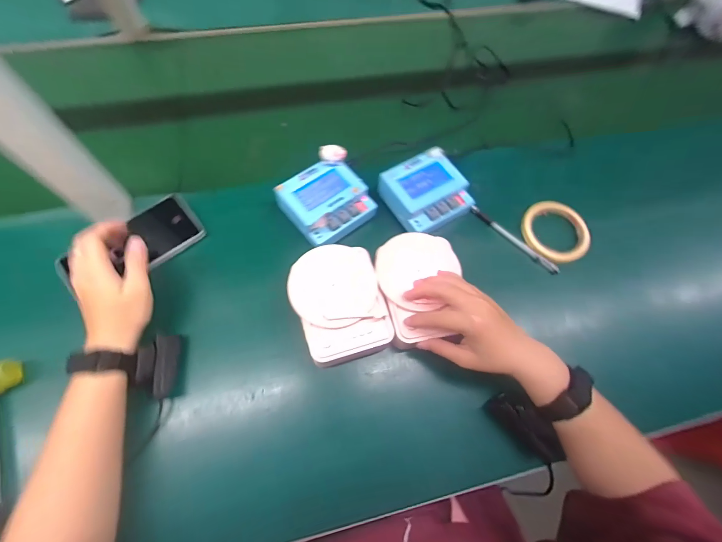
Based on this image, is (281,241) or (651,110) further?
(651,110)

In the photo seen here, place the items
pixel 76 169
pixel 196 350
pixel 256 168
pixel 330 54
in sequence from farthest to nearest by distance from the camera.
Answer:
pixel 330 54, pixel 256 168, pixel 196 350, pixel 76 169

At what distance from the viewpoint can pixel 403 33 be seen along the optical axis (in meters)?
0.669

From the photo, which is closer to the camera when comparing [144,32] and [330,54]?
[144,32]

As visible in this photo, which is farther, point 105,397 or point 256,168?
point 256,168

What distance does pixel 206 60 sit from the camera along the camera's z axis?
2.478ft

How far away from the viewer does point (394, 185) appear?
43.7 cm

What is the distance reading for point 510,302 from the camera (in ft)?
1.450

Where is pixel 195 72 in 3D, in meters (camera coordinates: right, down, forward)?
(-0.399, -0.478, 0.765)

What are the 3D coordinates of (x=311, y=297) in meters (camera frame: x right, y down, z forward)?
(-0.057, 0.030, 0.364)

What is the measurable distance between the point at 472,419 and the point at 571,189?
0.439m

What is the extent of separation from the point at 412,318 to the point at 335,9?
73.6 centimetres

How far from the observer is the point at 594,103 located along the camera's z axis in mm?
991

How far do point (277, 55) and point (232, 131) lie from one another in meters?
0.318

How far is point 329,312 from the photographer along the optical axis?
1.176 ft

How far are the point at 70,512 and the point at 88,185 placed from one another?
0.323 m

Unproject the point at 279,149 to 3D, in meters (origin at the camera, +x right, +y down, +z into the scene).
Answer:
(-0.154, -0.230, 0.603)

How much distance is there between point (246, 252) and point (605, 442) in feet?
1.676

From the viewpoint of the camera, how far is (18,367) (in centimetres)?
35.2

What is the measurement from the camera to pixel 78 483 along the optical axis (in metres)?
0.278

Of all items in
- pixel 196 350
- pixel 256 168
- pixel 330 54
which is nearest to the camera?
pixel 196 350

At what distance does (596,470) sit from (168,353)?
489 mm

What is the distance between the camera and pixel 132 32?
606 millimetres
